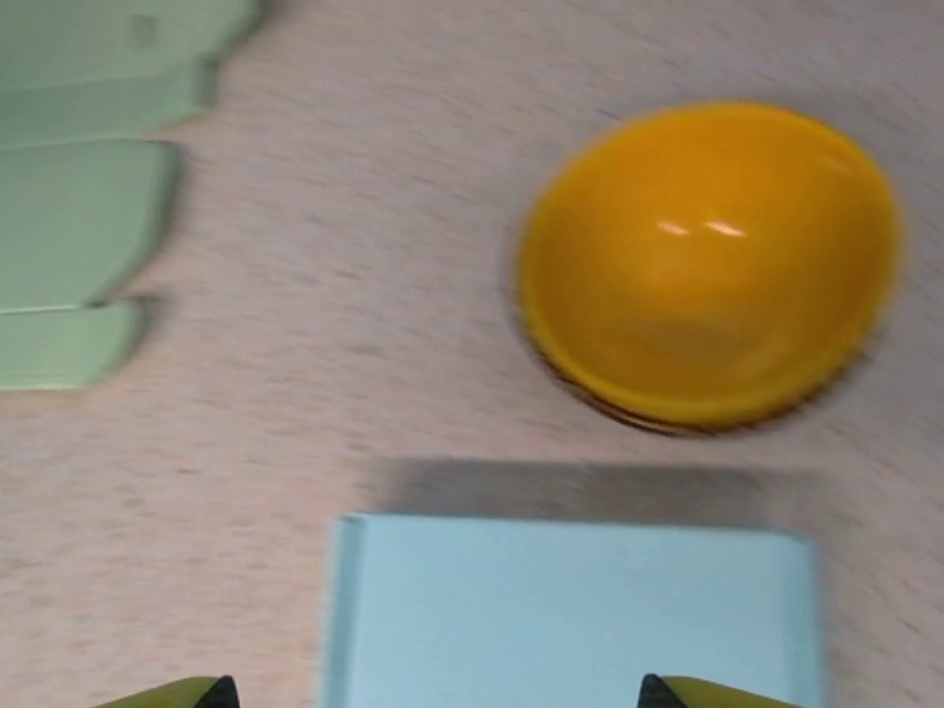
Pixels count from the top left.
Operator: Is the breadth of the orange bowl smaller than 5 cm? Answer yes or no.
Robot: no
Operator: What depth would a depth sensor at the camera report for the orange bowl (cm)? Digits only.
Robot: 25.3
Operator: Estimate the distance that separates the orange bowl at x=708, y=257 and the blue box at x=571, y=703. Report lengths in cm. Digits only.
Robot: 16.0
